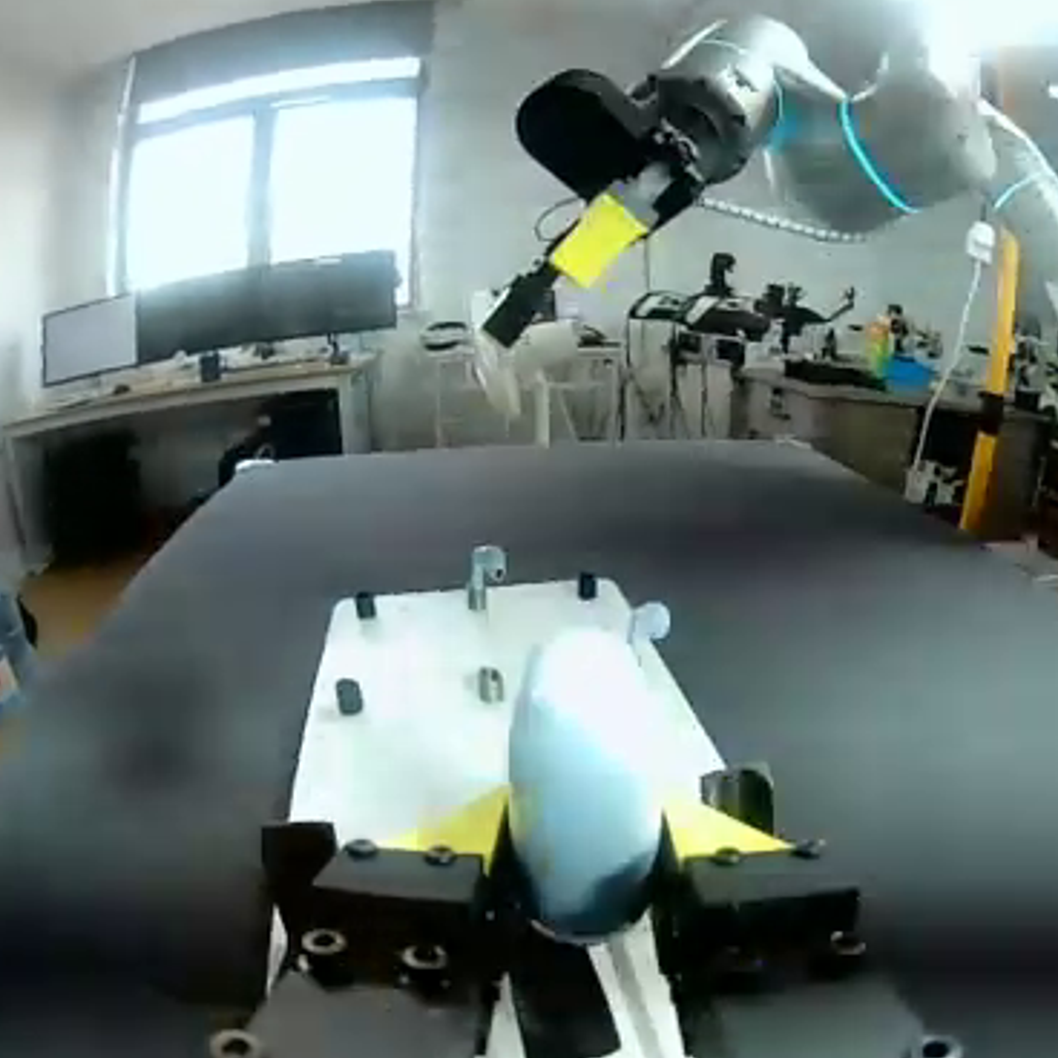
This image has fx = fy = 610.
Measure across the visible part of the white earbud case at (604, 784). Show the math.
Actual size: about 2.4 cm
Edge pixels: (510, 784), (662, 784)
Apparent size = 662 - 510 = 152 px
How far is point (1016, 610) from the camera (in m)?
0.333
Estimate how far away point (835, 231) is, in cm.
38.3
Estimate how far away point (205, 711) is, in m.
0.235
